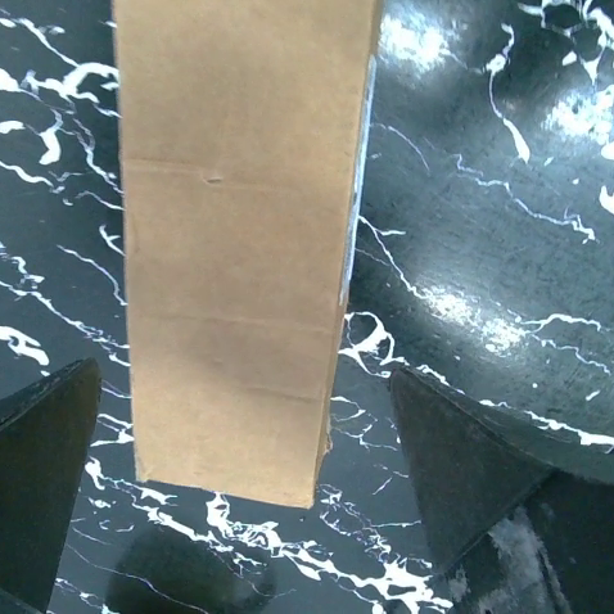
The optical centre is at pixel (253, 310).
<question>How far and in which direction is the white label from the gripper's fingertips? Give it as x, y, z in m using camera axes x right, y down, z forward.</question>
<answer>(0.032, -0.032, 0.012)</answer>
